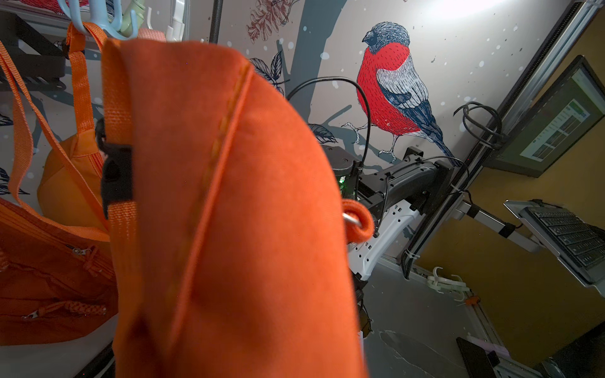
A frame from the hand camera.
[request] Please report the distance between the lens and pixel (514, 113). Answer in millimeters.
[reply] 560 mm
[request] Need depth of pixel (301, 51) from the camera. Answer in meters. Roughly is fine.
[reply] 0.62 m
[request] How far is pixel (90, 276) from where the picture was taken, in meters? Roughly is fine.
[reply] 0.35 m
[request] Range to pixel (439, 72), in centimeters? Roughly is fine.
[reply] 57 cm
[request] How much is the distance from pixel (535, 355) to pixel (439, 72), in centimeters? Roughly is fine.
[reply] 106 cm
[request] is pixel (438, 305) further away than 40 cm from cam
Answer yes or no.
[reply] Yes
